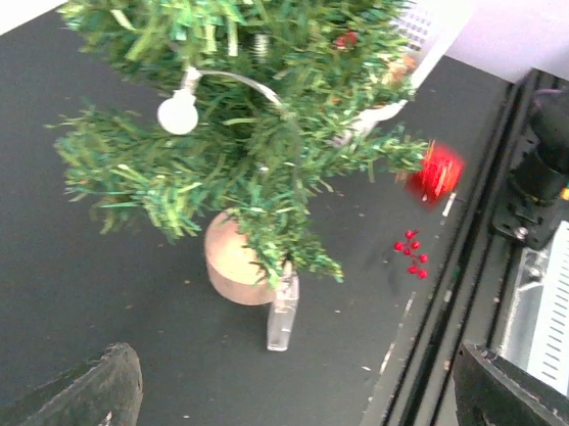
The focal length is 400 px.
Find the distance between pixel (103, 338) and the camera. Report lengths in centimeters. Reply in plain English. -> The distance from the camera to pixel (103, 338) comes out to 37.7 cm.
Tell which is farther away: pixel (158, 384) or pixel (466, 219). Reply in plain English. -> Comparing pixel (158, 384) with pixel (466, 219), the object at greater depth is pixel (466, 219).
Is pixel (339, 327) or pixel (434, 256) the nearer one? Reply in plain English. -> Looking at pixel (339, 327) and pixel (434, 256), what sits nearer the lens is pixel (339, 327).
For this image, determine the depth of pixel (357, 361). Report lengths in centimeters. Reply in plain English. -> From where the picture was taken, pixel (357, 361) is about 38.5 cm away.
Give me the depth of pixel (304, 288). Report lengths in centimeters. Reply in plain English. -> Along the camera's viewing axis, pixel (304, 288) is 42.5 cm out.
